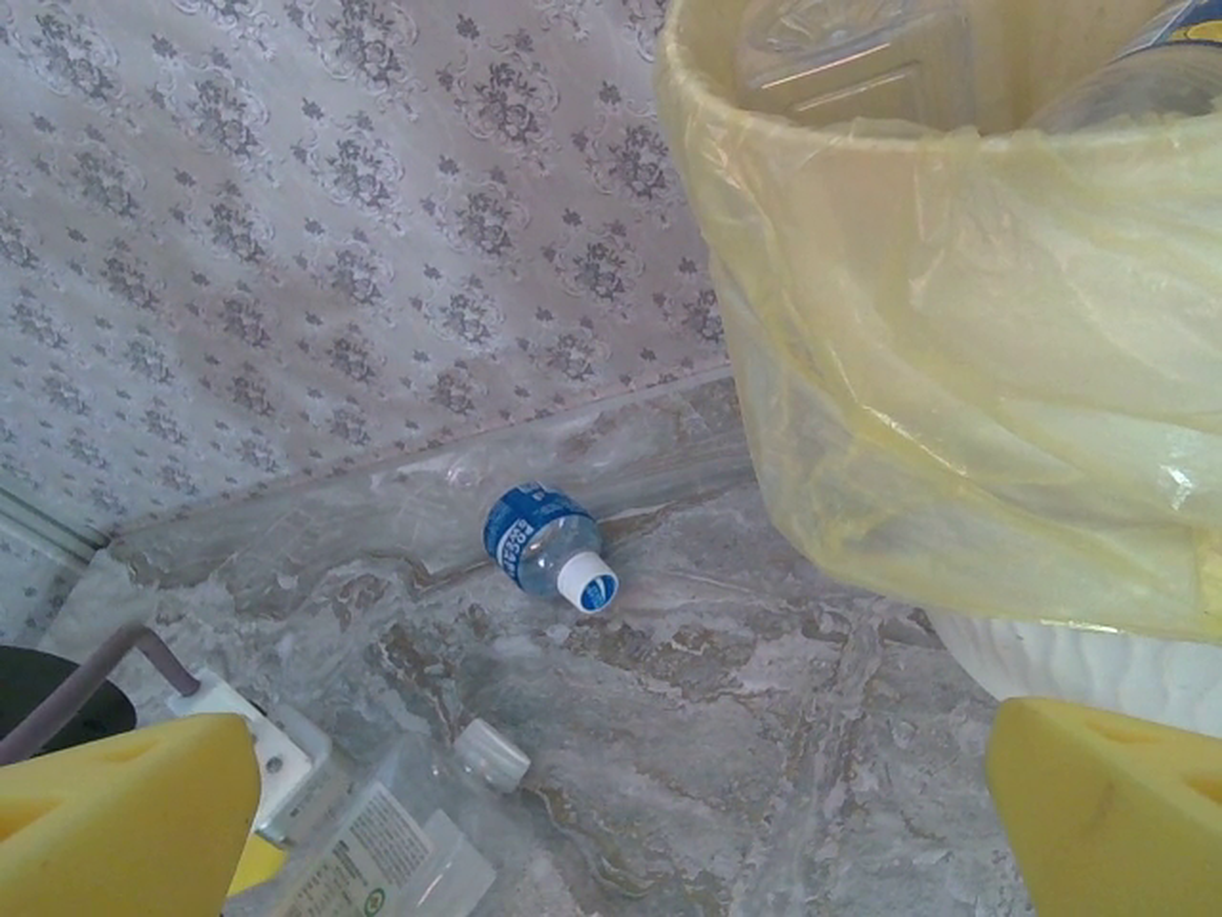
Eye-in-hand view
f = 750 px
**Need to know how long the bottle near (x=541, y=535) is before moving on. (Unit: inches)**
roughly 4 in

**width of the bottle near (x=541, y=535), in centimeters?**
roughly 6 cm

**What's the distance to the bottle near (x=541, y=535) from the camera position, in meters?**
roughly 0.45 m

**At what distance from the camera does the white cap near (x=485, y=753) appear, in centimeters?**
roughly 42 cm

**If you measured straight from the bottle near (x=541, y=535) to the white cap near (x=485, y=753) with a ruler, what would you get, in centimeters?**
roughly 13 cm

